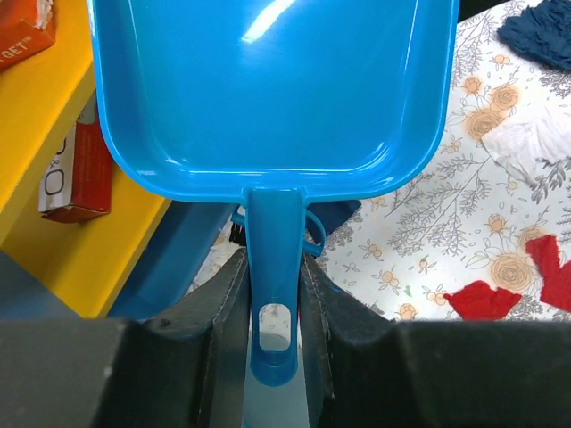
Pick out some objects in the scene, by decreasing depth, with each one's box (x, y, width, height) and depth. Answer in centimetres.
dark blue cloth: [497, 0, 74, 70], 40.8 cm
white cloth: [482, 103, 89, 82], 38.9 cm
red cloth: [444, 281, 77, 39], 37.4 cm
red cloth: [525, 235, 46, 77], 35.7 cm
yellow shelf: [3, 168, 167, 149], 34.5 cm
red cardboard box: [39, 95, 73, 128], 32.1 cm
yellow shelf: [0, 0, 95, 243], 22.3 cm

